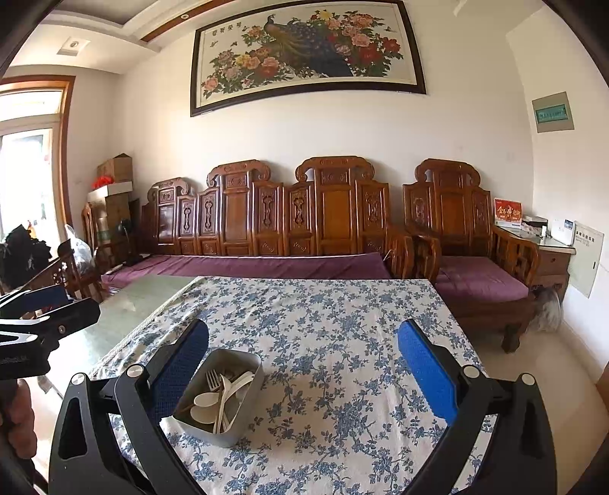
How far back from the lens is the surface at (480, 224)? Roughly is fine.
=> 1.29 m.
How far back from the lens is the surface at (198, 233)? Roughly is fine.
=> 1.72 m.
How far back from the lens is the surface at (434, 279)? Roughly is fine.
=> 0.93 m.
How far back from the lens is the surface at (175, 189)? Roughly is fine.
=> 1.72 m.
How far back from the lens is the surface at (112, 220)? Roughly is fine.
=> 1.56 m.
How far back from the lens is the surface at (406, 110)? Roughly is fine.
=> 1.27 m.
